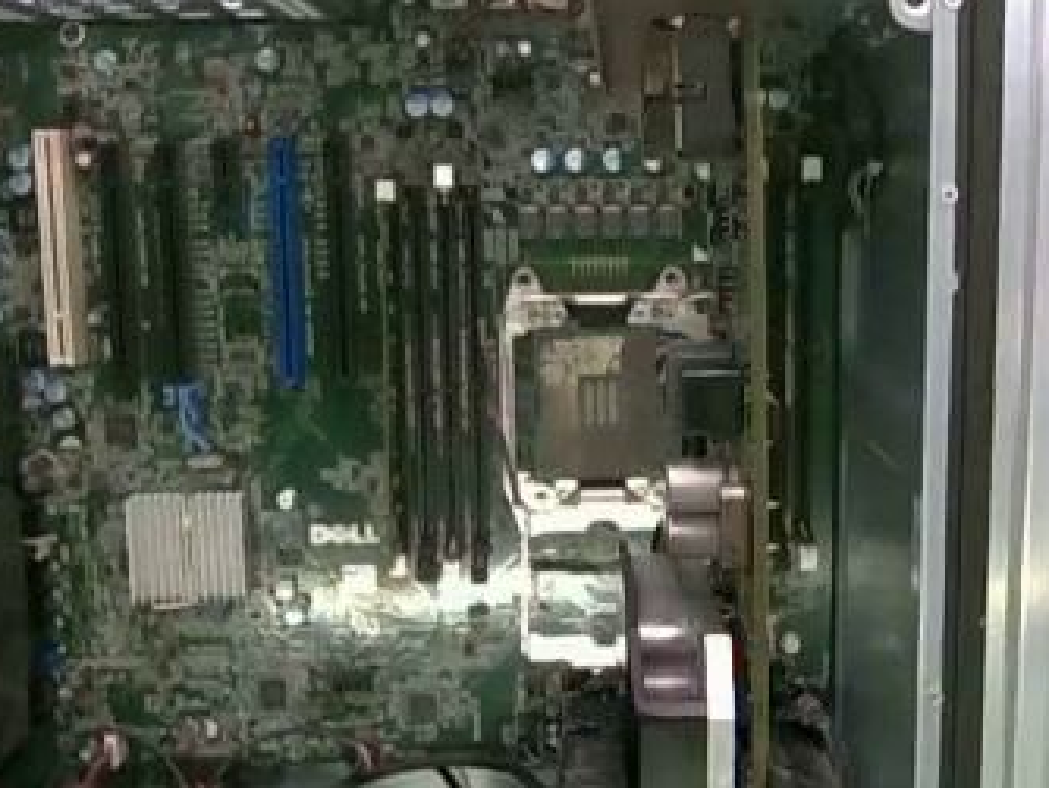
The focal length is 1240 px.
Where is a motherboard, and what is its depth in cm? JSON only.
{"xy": [362, 309], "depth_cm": 46.6}
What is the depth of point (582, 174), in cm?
46.3
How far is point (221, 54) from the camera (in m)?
0.45
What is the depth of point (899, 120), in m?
0.37
